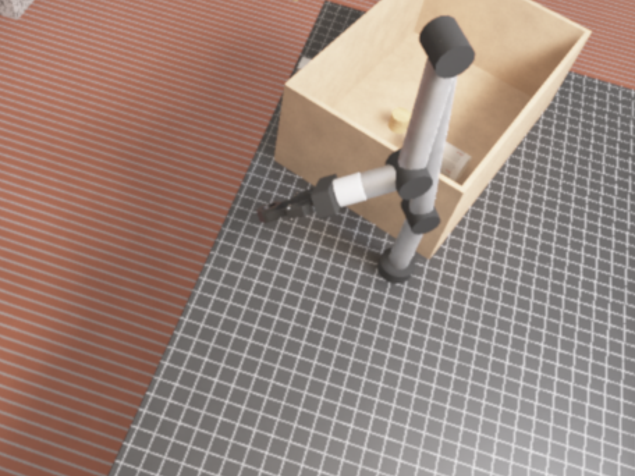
Judging by eye, the point at (485, 258) is 1.45 meters from the camera.
The point at (265, 355) lies at roughly 1.25 meters from the camera.
The vector from the point at (485, 258) to the point at (270, 91) has a length of 1.48 meters.
Out of the point at (263, 304) and the point at (270, 91), the one further from the camera is the point at (270, 91).
The camera sees the point at (500, 95) at a depth of 1.73 meters.
Of the point at (85, 462) and the point at (422, 249), the more distant from the viewpoint is the point at (85, 462).
